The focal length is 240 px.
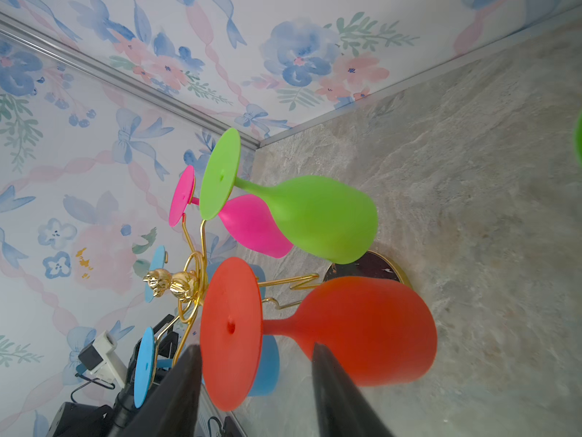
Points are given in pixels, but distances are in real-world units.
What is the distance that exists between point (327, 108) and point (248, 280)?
555 millimetres

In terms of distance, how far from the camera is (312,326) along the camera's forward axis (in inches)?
6.61

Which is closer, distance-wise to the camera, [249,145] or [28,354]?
[28,354]

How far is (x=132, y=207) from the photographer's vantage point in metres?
0.632

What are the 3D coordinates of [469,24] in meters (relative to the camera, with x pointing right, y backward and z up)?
(0.236, -0.370, 0.244)

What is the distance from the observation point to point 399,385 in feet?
1.169

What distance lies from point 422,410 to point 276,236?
272mm

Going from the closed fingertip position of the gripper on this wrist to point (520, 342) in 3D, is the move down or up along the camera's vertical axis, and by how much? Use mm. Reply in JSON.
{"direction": "down", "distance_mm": 67}

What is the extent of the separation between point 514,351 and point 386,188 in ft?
0.788

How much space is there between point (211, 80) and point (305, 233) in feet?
1.668

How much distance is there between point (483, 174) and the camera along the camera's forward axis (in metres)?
0.344

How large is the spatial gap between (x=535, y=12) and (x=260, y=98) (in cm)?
46.0

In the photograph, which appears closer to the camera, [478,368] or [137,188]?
[478,368]

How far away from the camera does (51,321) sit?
1.686ft

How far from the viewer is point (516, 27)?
0.363 metres

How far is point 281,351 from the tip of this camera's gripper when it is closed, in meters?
0.495

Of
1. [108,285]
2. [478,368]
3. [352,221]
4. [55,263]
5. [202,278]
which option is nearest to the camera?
[202,278]

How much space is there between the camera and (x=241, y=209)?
1.063 ft

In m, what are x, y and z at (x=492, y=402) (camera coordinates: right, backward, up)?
(0.208, -0.292, -0.180)

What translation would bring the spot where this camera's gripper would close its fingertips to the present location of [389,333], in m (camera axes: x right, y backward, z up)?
(0.081, -0.088, -0.024)

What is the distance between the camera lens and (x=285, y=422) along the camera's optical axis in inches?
18.99

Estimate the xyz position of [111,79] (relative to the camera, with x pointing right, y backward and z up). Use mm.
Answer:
(-472, -579, 344)

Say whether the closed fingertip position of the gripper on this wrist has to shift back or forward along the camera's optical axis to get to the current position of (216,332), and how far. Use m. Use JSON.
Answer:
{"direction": "forward", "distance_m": 0.052}

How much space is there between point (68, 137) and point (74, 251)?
0.882 feet

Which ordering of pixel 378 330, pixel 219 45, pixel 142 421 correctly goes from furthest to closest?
pixel 219 45 > pixel 378 330 > pixel 142 421

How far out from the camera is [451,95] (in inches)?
15.58
